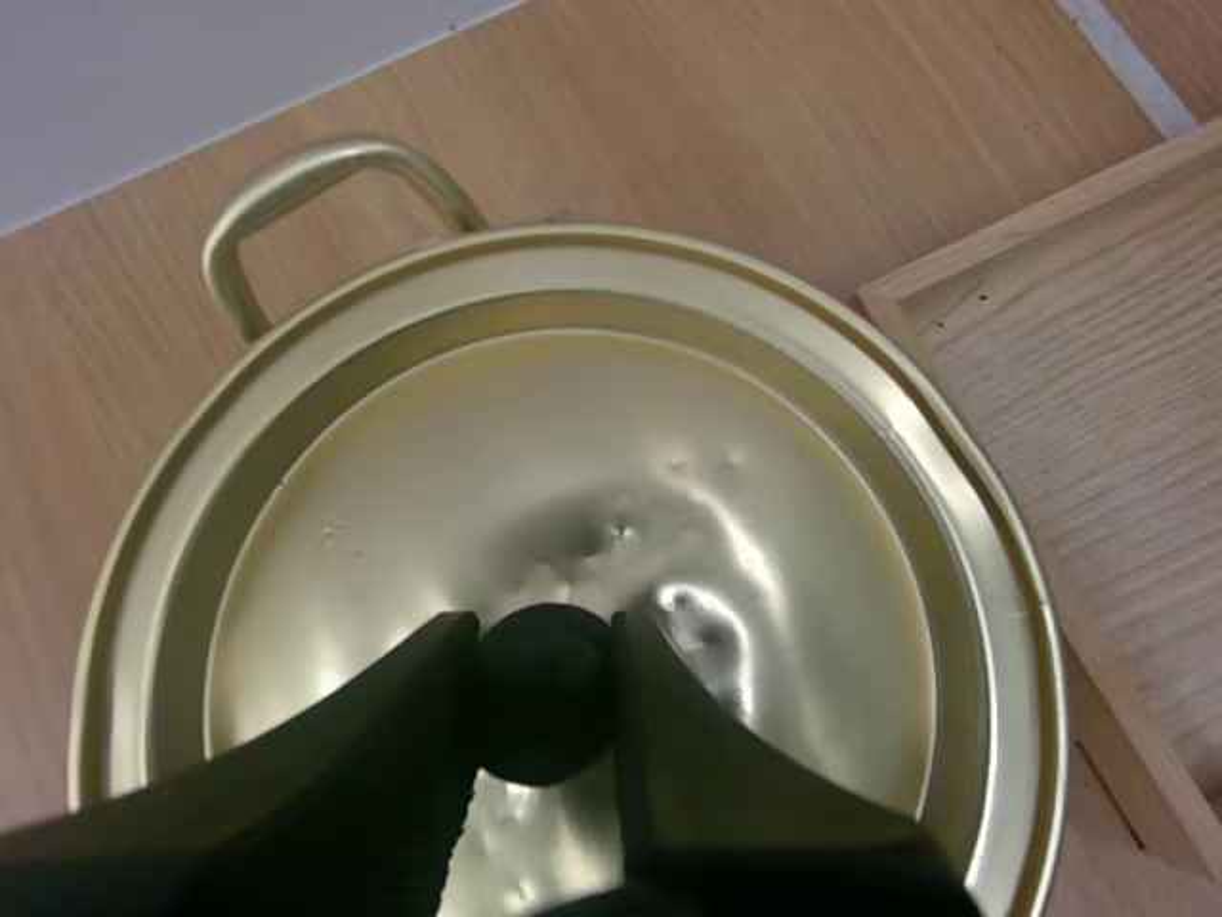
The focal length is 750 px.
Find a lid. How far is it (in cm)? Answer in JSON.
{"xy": [600, 419], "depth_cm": 14.1}
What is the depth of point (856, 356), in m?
0.139
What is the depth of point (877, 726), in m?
0.129
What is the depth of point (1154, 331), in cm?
20.8
